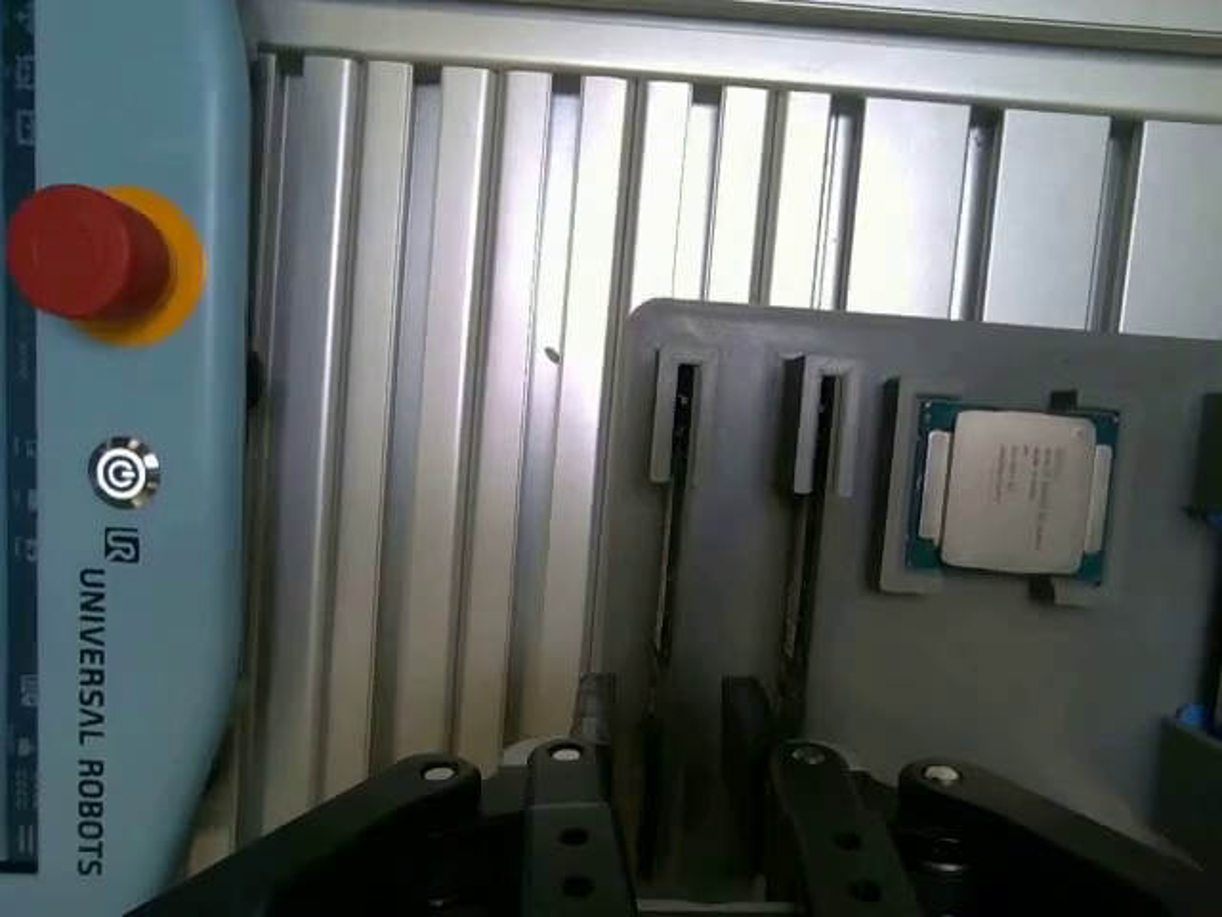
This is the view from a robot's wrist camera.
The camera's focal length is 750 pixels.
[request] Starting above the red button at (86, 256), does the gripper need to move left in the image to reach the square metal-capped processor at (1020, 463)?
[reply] no
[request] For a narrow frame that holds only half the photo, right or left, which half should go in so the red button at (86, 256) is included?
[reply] left
